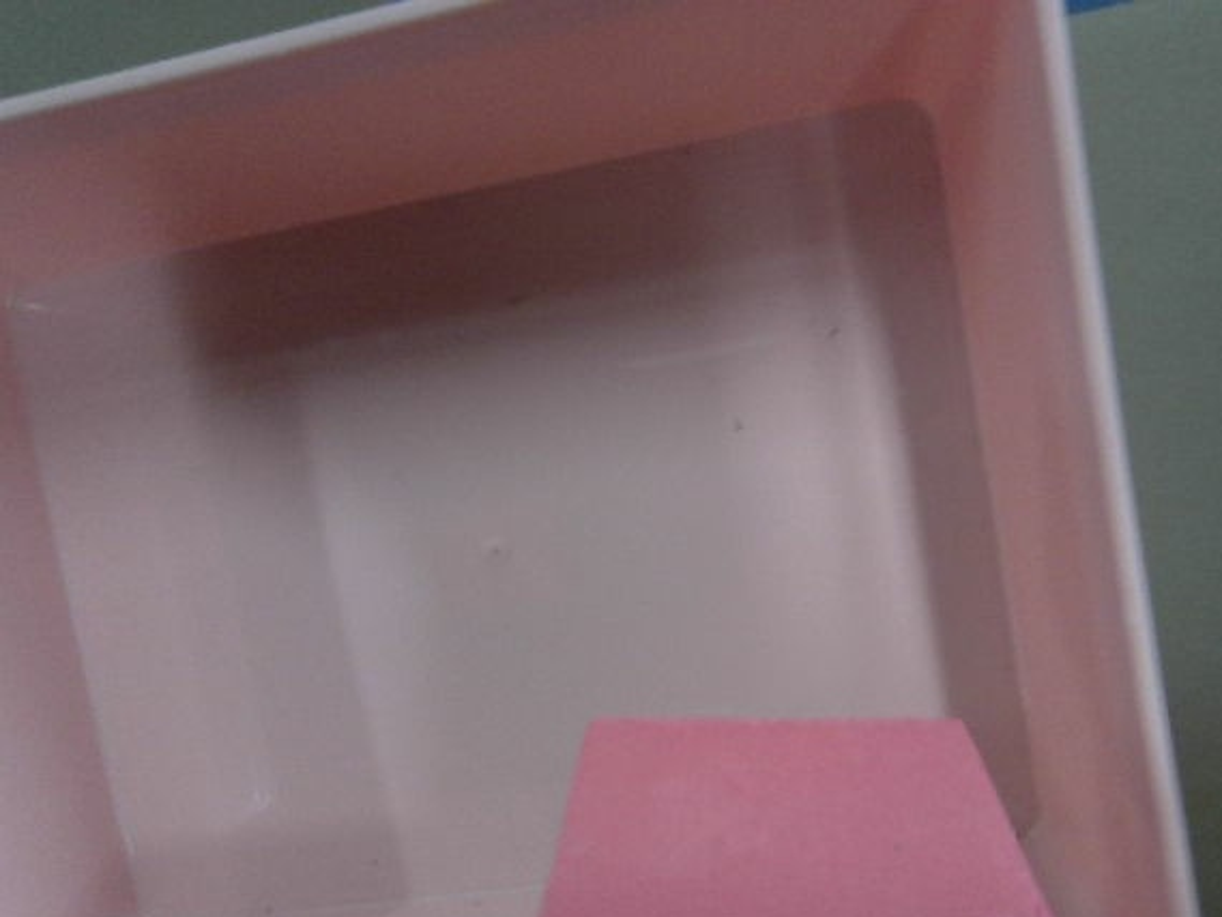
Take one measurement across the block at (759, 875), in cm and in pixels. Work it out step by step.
True span ≈ 6.0 cm
Edge pixels: (550, 875), (1031, 875)
Span in the image = 1031 - 550 = 481 px
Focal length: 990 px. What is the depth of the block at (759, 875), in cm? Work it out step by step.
Distance from the camera = focal length * true span / span in the image = 990 * 6.0 / 481 = 12.3 cm
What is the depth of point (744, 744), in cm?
14.8
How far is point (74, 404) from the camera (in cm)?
32.4
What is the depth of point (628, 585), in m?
0.306
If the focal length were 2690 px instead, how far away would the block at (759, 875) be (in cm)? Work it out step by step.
Distance from the camera = focal length * true span / span in the image = 2690 * 6.0 / 481 = 33.6 cm
